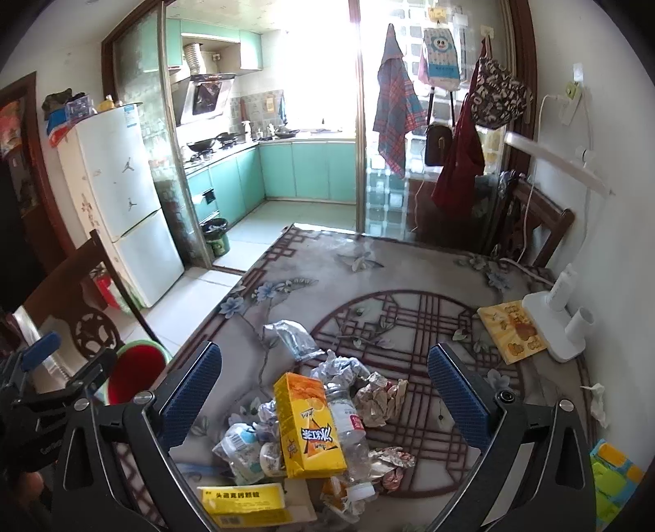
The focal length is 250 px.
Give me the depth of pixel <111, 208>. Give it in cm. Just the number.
114.1
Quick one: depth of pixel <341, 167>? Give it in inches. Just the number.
98.5
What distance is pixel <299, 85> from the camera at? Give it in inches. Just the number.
98.5
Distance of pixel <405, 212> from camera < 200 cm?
yep
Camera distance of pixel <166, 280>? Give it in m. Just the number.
1.727
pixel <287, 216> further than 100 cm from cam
yep
